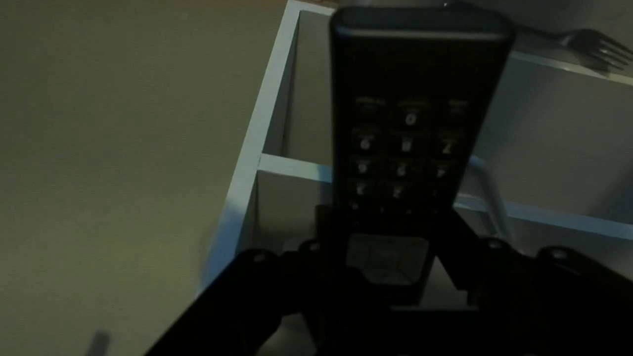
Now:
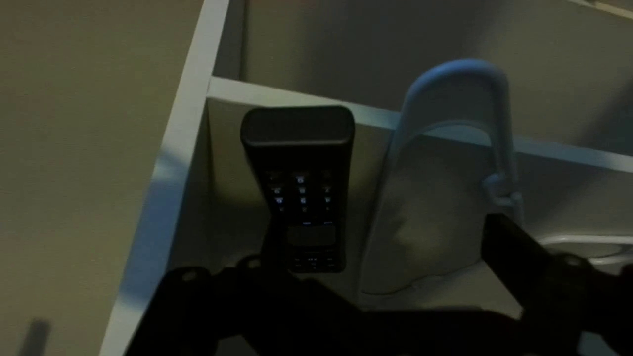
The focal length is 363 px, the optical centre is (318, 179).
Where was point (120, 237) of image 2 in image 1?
[173, 262]
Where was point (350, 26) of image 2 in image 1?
hidden
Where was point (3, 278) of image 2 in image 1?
[76, 292]
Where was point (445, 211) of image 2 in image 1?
hidden
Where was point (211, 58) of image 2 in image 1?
[262, 137]
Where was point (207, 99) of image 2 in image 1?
[258, 171]
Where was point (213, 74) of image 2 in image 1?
[263, 151]
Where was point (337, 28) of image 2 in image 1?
hidden
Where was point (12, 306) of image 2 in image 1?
[82, 317]
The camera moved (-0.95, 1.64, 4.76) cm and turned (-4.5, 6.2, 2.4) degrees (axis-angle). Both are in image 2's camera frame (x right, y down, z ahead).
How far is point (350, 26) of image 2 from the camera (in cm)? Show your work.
In image 1: hidden, so can't triangulate
Depth by eye ≈ 34.8 cm
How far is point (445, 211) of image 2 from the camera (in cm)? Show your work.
In image 1: hidden, so can't triangulate
Depth by eye ≈ 25.8 cm
